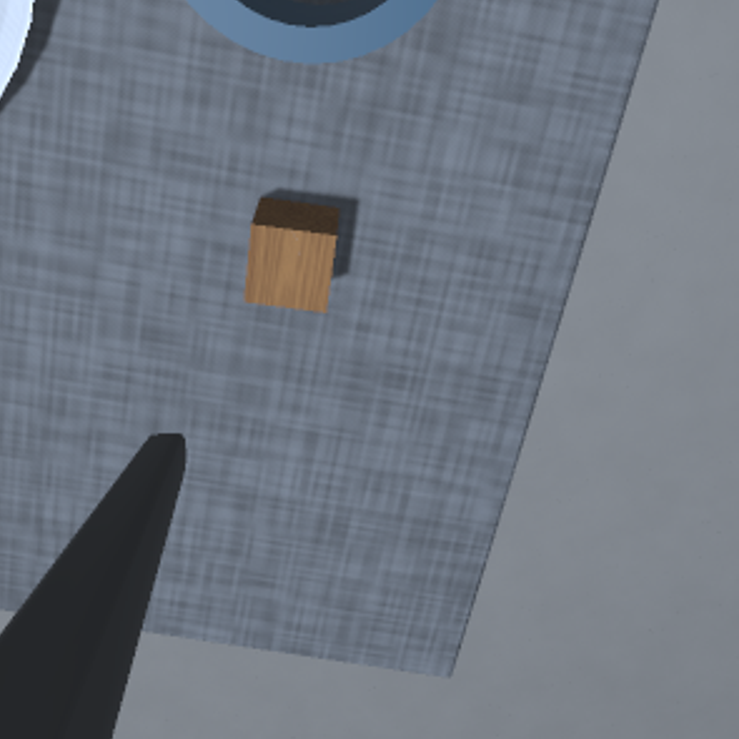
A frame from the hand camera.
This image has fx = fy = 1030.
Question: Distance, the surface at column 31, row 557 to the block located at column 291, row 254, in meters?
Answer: Measured point to point, the surface at column 31, row 557 and the block located at column 291, row 254 are 0.21 meters apart.

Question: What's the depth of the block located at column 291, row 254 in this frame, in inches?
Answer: The depth of the block located at column 291, row 254 is 15 inches.

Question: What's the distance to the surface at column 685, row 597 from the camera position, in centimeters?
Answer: In camera coordinates, the surface at column 685, row 597 has a depth of 130 centimeters.

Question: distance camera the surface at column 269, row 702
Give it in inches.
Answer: The surface at column 269, row 702 has a depth from the camera of 55 inches.

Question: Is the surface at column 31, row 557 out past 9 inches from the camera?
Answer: Yes.

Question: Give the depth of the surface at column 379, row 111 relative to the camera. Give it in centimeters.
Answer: Relative to the camera, the surface at column 379, row 111 sits at a depth of 38 centimeters.

